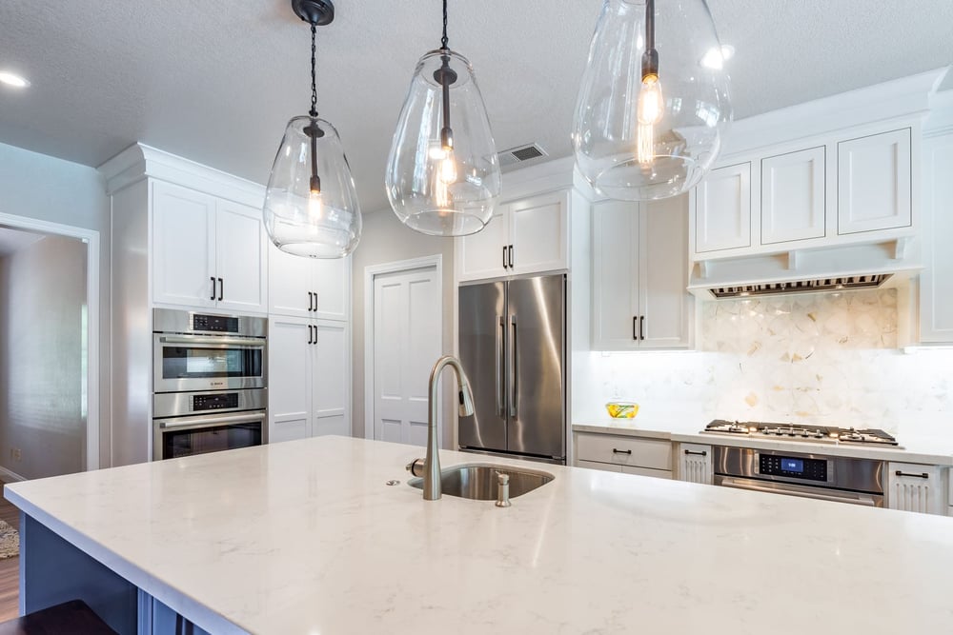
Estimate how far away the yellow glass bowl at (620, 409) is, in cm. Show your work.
Opposite edges: (605, 409), (638, 410)
True size ≈ 20.0 cm
Apparent size = √((638 − 605)² + (410 − 409)²) = 33 px
Focal length ≈ 520 px
Distance = focal length × true size ÷ apparent size = 520 × 20.0 ÷ 33 = 315.2 cm
